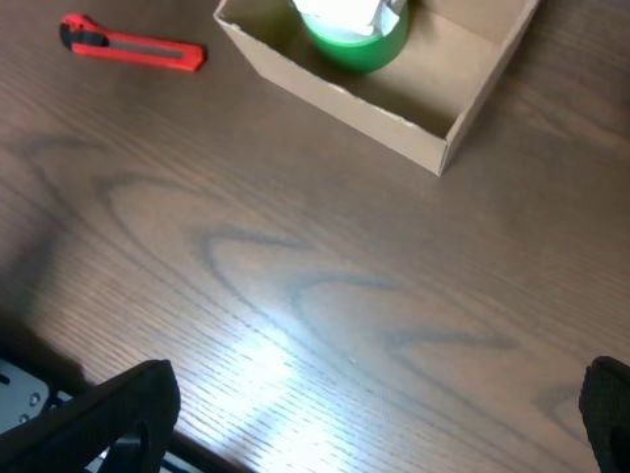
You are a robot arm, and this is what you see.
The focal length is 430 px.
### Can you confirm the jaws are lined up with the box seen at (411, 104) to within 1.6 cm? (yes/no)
No.

